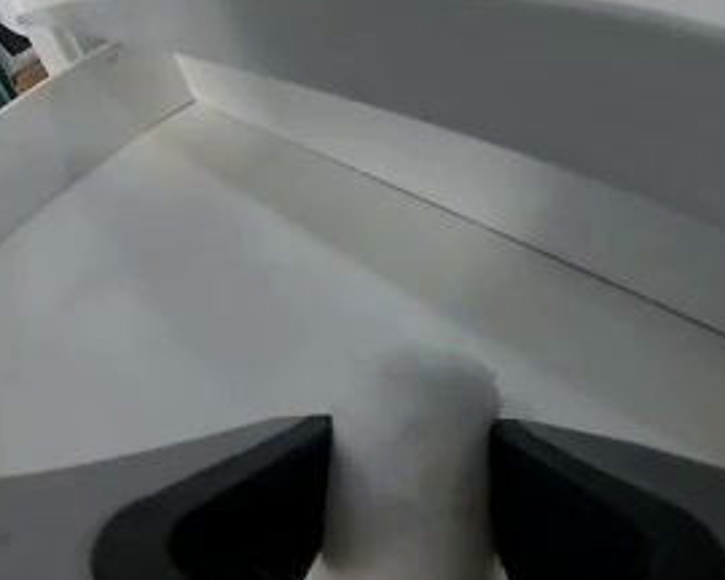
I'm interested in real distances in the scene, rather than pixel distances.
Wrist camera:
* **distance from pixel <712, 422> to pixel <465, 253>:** 11.3cm
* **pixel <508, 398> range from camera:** 13.1cm
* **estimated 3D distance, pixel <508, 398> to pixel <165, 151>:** 28.8cm
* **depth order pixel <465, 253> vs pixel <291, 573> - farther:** pixel <465, 253>
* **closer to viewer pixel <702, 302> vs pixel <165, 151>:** pixel <702, 302>
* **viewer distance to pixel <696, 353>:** 11.9cm
